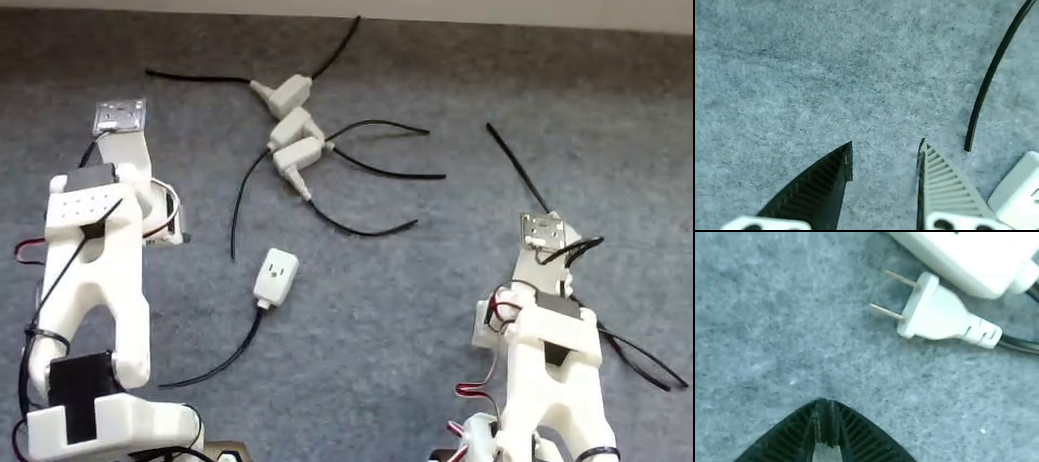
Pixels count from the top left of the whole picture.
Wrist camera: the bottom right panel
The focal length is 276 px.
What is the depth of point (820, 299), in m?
0.109
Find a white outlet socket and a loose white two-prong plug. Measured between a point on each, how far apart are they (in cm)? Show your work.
White outlet socket: at (966, 241), depth ≈ 8.6 cm
Loose white two-prong plug: at (934, 316), depth ≈ 10.0 cm
Offset across the image ≈ 2.1 cm
Depth offset = 10.0 - 8.6 = 1.4 cm
Straight-line distance = √(offset across the image² + depth offset²) = √(2.1² + 1.4²) = 2.5 cm
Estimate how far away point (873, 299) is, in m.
0.110
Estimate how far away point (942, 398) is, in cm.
12.1
